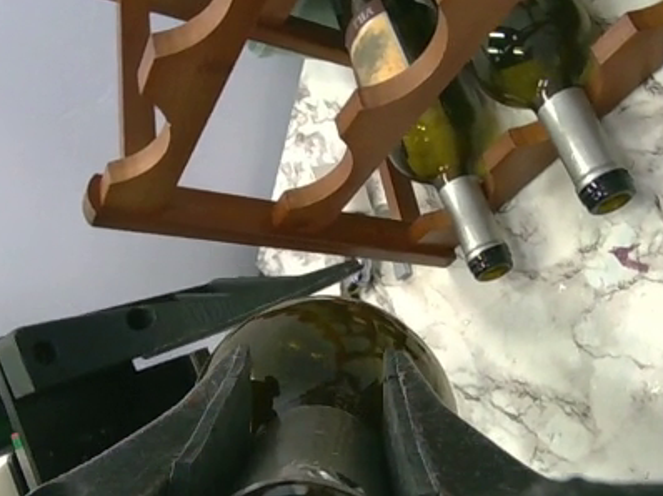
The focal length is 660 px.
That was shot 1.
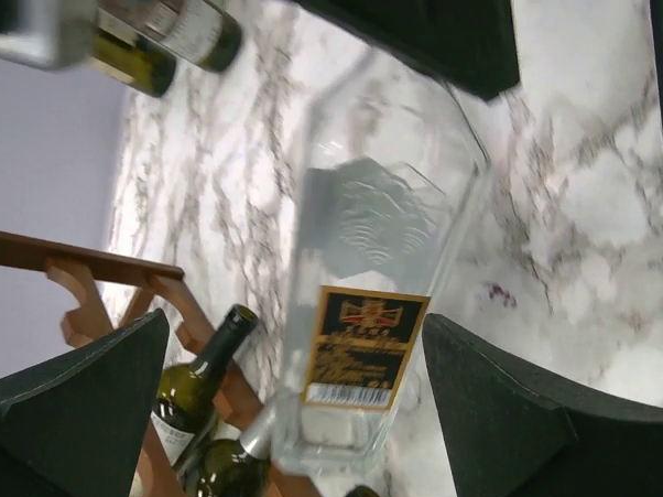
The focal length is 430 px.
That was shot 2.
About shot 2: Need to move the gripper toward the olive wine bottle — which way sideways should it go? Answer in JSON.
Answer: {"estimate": "left"}
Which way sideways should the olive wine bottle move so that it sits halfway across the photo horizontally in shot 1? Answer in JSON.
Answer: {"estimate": "left"}
